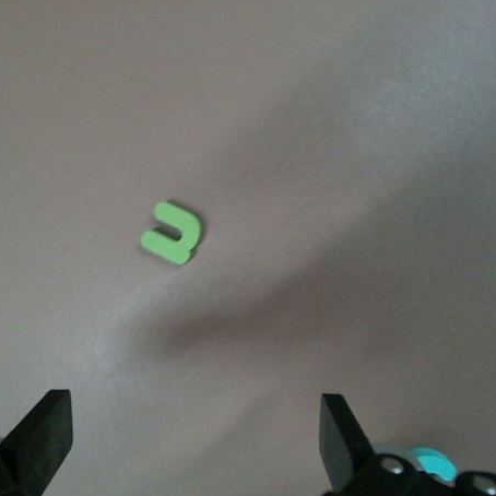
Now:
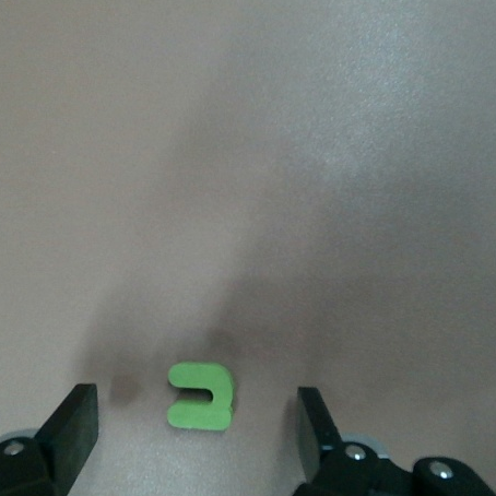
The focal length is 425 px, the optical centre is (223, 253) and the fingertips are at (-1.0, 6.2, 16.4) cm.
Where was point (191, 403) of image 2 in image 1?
[162, 236]
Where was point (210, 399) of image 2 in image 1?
[178, 238]
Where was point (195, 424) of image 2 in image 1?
[160, 252]
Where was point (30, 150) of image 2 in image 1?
out of view
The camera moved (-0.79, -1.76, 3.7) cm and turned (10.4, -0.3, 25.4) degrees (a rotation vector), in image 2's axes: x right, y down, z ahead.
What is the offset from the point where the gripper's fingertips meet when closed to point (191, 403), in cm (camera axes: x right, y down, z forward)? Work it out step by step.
Same point in image 1: (162, 236)
Lens distortion: small
Corrected for the turn = (162, 236) rotated by (-10.4, 0.3, -25.4) degrees = (179, 339)
Shift in y = 339 - 403 = -64 px
Pixels from centre = 339 - 253 = 86 px
Depth = (focal length * move down - pixels from centre * move ahead) / shift = (425 * (-1.76) - 86 * 3.7) / (-64) = (-748 - 318.2) / (-64) = -1066.2 / (-64) = 16.7 cm
Right of the camera = (x - centre x) * depth / focal length = (191 - 223) * 16.7 / 425 = -1.3 cm
Down from the camera = (y - centre y) * depth / focal length = (403 - 253) * 16.7 / 425 = 5.9 cm
Offset = (right, down, depth) - fingertips = (-1.3, 5.9, 16.7) - (-1.0, 6.2, 16.4) = (-0.3, -0.3, 0.3) cm
Between the fingers? yes
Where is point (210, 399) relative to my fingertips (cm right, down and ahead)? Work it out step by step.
Same point in image 1: (178, 238)
Lens distortion: small
Corrected for the turn = (178, 238) rotated by (-10.4, 0.3, -25.4) degrees = (194, 334)
Shift in y = 334 - 399 = -65 px
Pixels from centre = 334 - 253 = 81 px
Depth = (focal length * move down - pixels from centre * move ahead) / shift = (425 * (-1.76) - 81 * 3.7) / (-65) = (-748 - 299.7) / (-65) = -1047.7 / (-65) = 16.1 cm
Right of the camera = (x - centre x) * depth / focal length = (210 - 223) * 16.1 / 425 = -0.5 cm
Down from the camera = (y - centre y) * depth / focal length = (399 - 253) * 16.1 / 425 = 5.5 cm
Offset = (right, down, depth) - fingertips = (-0.5, 5.5, 16.1) - (-1.0, 6.2, 16.4) = (0.5, -0.7, -0.3) cm
Between the fingers? yes
